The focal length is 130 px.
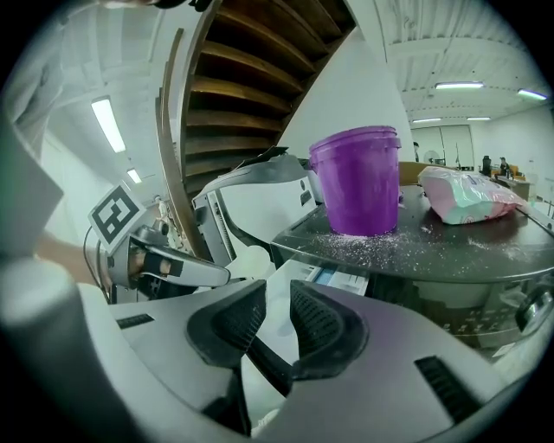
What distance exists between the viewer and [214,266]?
0.15 metres

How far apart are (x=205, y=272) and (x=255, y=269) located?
0.233ft

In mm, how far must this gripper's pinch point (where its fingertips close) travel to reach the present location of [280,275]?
157

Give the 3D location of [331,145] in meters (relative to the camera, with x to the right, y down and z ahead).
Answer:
(0.079, -0.104, 0.168)

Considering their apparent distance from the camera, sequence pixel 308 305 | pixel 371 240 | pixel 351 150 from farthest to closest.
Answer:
pixel 371 240 → pixel 351 150 → pixel 308 305

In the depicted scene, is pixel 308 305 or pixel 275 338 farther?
pixel 275 338

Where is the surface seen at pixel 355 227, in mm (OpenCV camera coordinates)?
(133, 17, 203)

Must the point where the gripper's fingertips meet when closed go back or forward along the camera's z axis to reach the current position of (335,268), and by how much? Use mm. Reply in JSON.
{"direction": "forward", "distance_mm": 79}

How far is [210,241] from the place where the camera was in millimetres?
759

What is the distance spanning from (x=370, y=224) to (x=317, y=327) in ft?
0.60

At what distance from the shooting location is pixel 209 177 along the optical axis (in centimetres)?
153.7

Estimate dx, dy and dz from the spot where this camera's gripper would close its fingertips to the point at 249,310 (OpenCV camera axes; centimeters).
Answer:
(-1.2, 1.2, -2.8)

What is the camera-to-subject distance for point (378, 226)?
183 millimetres

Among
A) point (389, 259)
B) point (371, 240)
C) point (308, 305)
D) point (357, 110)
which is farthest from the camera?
point (357, 110)

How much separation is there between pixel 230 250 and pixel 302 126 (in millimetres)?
1605

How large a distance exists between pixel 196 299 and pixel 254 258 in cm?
13.2

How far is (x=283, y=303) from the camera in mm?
203

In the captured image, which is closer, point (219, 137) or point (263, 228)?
point (263, 228)

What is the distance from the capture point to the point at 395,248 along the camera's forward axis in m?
0.14

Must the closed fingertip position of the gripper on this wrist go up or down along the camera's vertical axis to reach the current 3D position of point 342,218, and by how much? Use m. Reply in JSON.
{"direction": "up", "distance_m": 0.050}

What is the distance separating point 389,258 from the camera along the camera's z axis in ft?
0.43

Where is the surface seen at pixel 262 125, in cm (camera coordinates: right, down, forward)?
(-17.3, -106.5, 134.1)

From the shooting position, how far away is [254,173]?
1.631 ft

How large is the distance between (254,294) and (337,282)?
0.556 ft

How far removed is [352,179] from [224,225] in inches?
22.65

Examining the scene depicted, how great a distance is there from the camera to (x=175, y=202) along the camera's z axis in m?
1.17

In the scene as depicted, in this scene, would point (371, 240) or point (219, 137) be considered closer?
point (371, 240)
